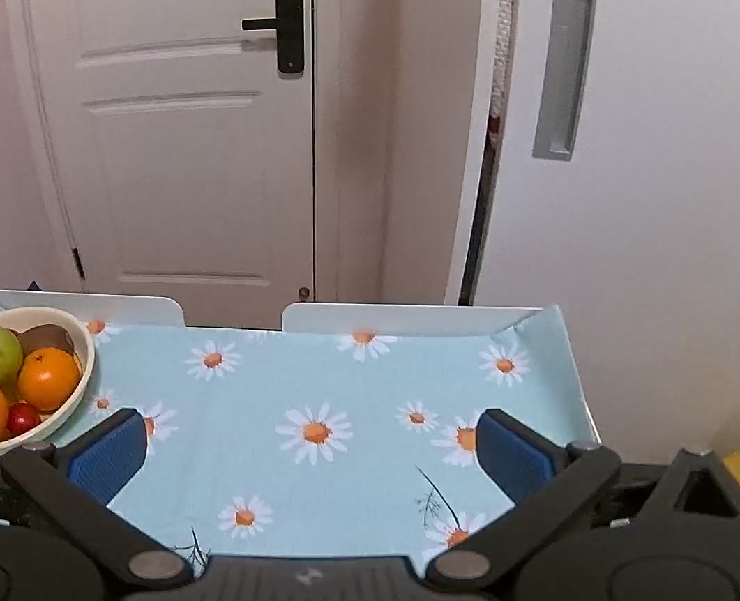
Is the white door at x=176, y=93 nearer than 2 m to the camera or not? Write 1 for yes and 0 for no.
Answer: 1
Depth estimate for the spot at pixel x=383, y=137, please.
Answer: Approx. 1.306 m.
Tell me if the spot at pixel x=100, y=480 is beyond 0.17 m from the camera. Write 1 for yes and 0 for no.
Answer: 0
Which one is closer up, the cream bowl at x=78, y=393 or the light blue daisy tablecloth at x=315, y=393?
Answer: The cream bowl.
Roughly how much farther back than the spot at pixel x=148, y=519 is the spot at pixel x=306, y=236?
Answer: Approx. 1.130 m.
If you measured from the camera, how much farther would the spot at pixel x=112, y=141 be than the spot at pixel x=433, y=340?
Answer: Approx. 0.723 m.
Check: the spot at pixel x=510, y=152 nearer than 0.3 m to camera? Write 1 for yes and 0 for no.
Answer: 0
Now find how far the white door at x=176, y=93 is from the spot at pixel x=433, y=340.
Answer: Approx. 1.041 m.
